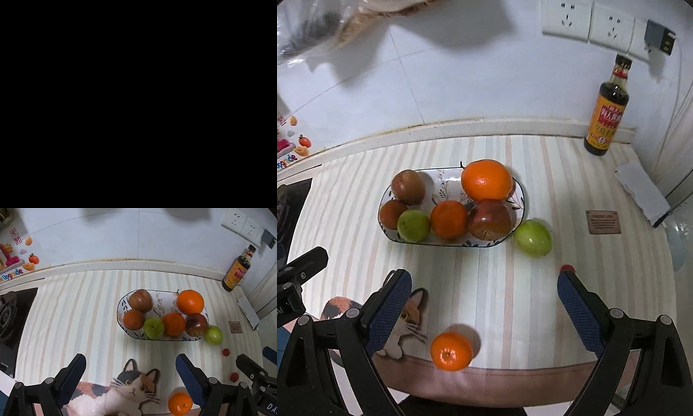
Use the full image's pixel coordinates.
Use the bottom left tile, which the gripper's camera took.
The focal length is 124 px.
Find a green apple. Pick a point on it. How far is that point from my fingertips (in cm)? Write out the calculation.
Where the fingertips would meet: pixel (129, 352), depth ~ 13.1 cm
Green apple: pixel (153, 328), depth ~ 27.8 cm
Forward = object depth - fingertip depth = 27.8 - 13.1 = 14.7 cm
Right of the fingertips ~ 5.4 cm
Down from the fingertips ~ -1.6 cm
Straight-line distance = sqrt(forward**2 + right**2 + down**2) = sqrt(14.7**2 + 5.4**2 + (-1.6)**2) = 15.7 cm
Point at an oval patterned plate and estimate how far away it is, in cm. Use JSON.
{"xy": [160, 298], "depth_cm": 37.4}
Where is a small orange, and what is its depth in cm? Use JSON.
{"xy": [180, 403], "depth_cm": 21.7}
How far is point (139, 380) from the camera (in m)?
0.286
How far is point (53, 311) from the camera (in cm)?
37.7
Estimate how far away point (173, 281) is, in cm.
42.4
